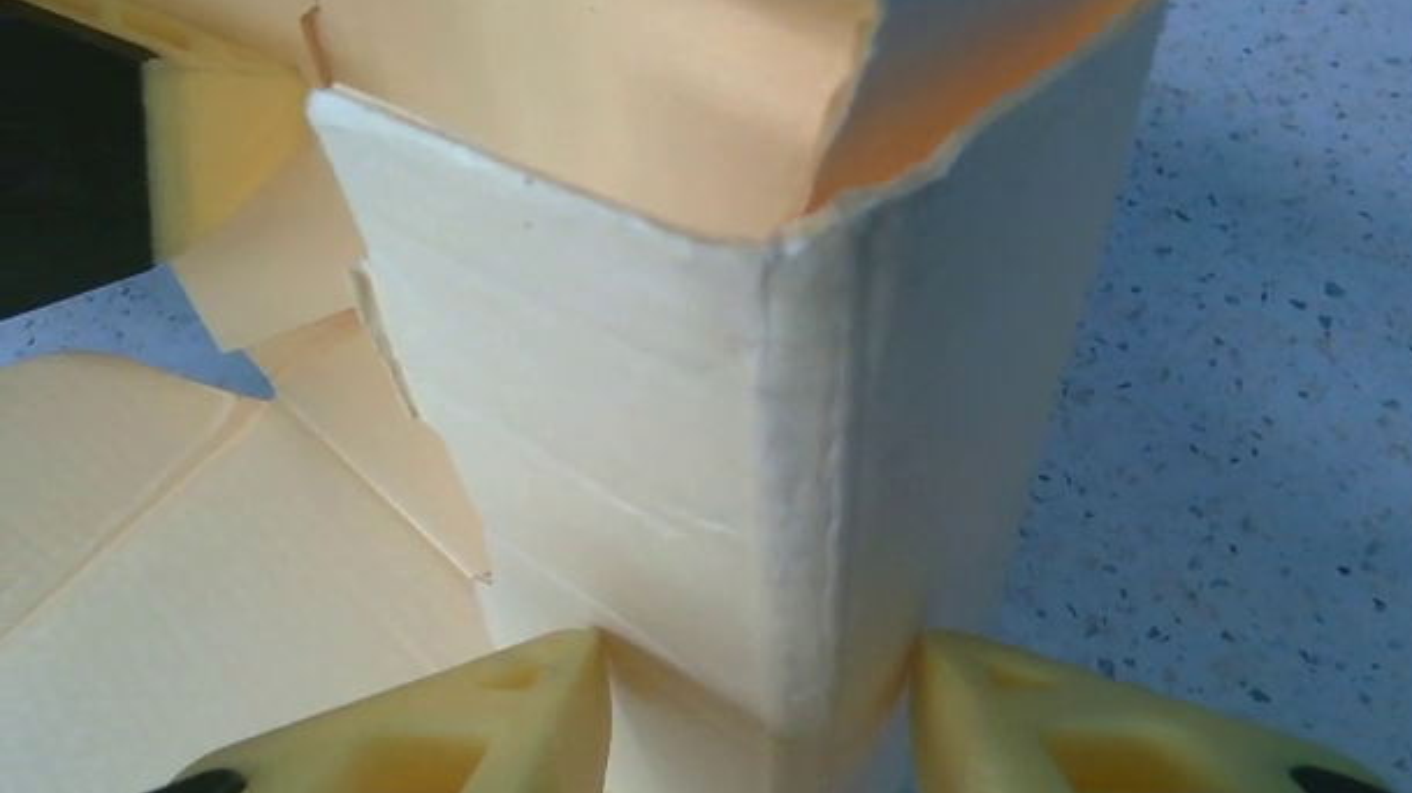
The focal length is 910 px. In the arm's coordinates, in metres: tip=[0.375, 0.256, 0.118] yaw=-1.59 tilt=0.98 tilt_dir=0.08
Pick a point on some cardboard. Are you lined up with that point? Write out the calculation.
Cardboard: at (784, 444)
Where the gripper would land if it went straight down: (758, 675)
Offset right in the picture ≈ 0.008 m
Offset up in the picture ≈ 0.008 m
Picture right, in the arm's axes = (cos(yaw), sin(yaw)) = (cos(-1.59), sin(-1.59)) = (-0.019, -1.000)
Picture up, in the arm's axes = (-sin(yaw), cos(yaw)) = (1.000, -0.019)
Move = offset right * picture right + offset up * picture up = 0.008 * (-0.019, -1.000) + 0.008 * (1.000, -0.019) = (0.008, -0.008) m
Target = tip + move = (0.375, 0.256) + (0.008, -0.008) = (0.383, 0.248) m
Distance to move = sqrt(0.008^2 + (-0.008)^2) = 0.011 m
Lined up (within 0.02 m)? 0.011 < 0.02, so yes
